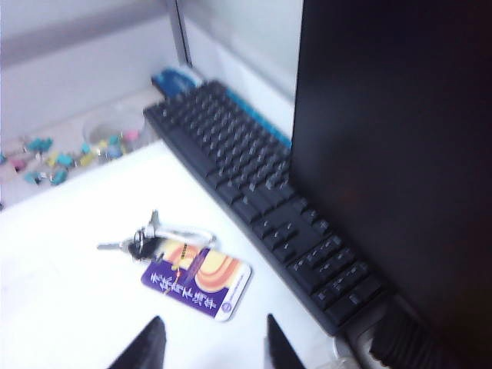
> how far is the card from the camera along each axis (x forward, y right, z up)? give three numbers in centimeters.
(38.7, -5.1, -10.5)
